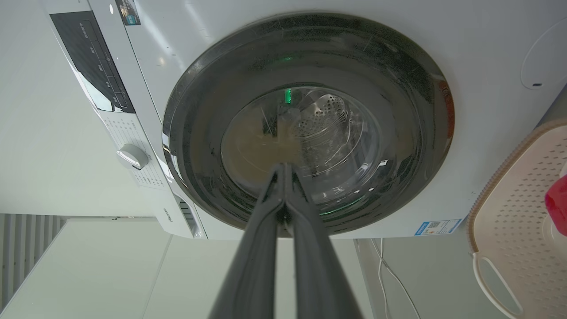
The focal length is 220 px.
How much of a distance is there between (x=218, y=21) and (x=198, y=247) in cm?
125.4

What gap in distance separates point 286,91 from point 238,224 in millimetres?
331

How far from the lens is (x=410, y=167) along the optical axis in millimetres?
410

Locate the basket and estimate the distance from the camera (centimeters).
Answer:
(522, 204), 39.3 centimeters

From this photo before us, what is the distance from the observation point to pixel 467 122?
39.0 centimetres

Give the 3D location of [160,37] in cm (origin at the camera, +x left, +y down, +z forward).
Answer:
(16.9, -16.7, 30.1)

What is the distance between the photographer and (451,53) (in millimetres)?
312

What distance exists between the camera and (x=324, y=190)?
1.722ft

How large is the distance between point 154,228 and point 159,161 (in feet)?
3.686

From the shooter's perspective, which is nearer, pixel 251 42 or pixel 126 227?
pixel 251 42

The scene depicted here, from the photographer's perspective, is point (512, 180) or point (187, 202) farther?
point (187, 202)

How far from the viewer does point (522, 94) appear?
35.8cm

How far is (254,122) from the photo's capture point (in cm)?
40.8

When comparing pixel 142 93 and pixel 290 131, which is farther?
pixel 290 131

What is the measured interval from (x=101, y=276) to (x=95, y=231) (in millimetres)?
326

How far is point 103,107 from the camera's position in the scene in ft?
1.242

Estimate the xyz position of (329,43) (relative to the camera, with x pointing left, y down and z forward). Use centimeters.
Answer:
(-5.9, -13.8, 26.4)

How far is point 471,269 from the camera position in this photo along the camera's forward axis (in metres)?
0.600
